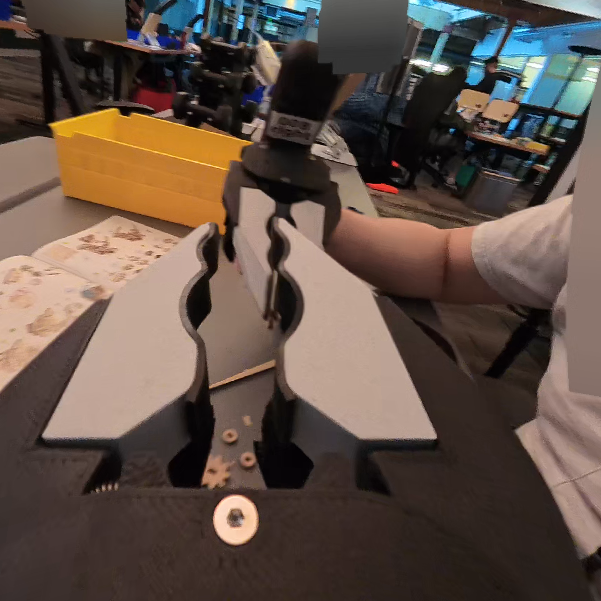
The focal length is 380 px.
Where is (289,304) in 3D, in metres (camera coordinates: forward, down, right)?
(0.102, 0.000, -0.004)

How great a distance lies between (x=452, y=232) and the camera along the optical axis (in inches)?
19.90

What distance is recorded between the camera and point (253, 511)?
5.5cm

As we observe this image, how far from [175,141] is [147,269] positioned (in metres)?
0.635

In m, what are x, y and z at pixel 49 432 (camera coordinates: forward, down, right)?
(0.062, 0.022, -0.044)

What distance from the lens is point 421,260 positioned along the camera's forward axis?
0.483 meters

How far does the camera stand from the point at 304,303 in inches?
3.73

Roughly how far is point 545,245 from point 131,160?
0.495 metres

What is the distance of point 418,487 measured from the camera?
0.210ft

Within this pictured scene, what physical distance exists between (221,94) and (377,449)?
1189 mm

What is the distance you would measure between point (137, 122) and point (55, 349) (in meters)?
0.679

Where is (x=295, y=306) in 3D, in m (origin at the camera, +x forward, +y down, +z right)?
(0.098, 0.000, -0.002)

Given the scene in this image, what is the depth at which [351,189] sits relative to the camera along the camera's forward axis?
3.460ft

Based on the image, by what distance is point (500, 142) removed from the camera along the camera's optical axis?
158.92 inches

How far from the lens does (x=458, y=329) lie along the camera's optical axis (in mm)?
2004

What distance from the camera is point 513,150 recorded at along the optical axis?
4.162 metres
